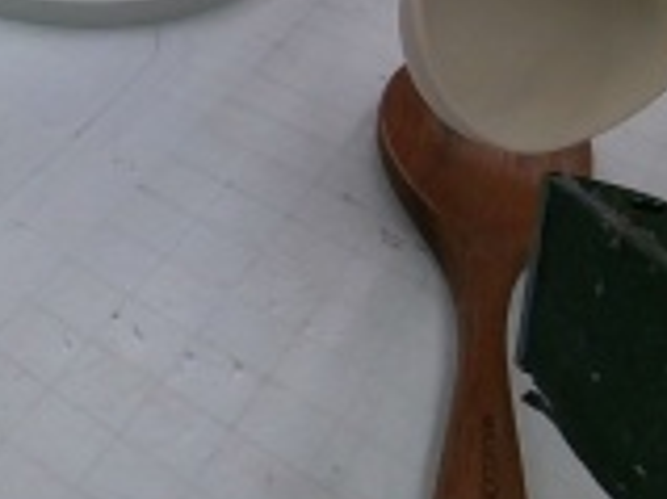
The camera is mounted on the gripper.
> distance camera the surface at (140, 475)
(Unit: centimetres) No need to be exact. Number only.
24
> Range to the surface at (417, 316) (centimetres)? No need to be exact. Number only.
29
> Work out how far the surface at (132, 236) is from the camera's viewpoint. (Unit: centimetres) No need to be exact. Number only.
29
